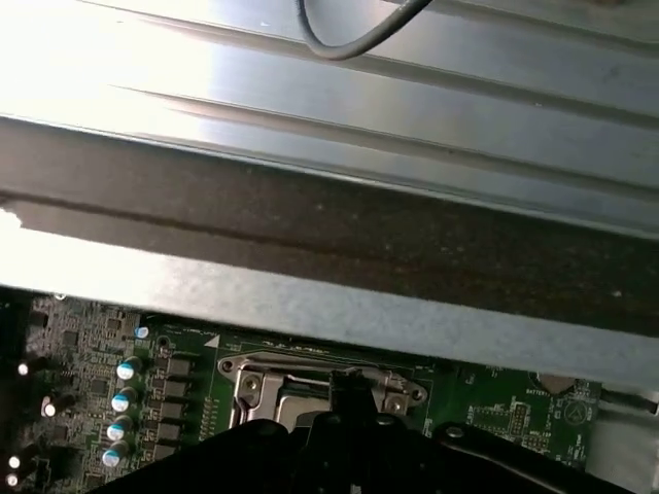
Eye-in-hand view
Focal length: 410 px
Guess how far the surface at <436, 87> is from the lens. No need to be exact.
The camera is 0.23 m from the surface at <436, 87>.

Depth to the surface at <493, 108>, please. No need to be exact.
Maybe 0.23 m.

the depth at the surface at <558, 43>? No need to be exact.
Somewhere near 0.23 m.

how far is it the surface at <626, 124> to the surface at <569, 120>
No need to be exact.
It comes to 0.03 m.

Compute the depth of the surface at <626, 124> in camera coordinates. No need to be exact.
The surface at <626, 124> sits about 0.24 m away.

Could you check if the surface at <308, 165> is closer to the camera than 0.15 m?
No

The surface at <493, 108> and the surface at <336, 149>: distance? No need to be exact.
About 0.09 m apart.

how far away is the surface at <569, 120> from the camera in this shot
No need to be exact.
It's 0.23 m away.

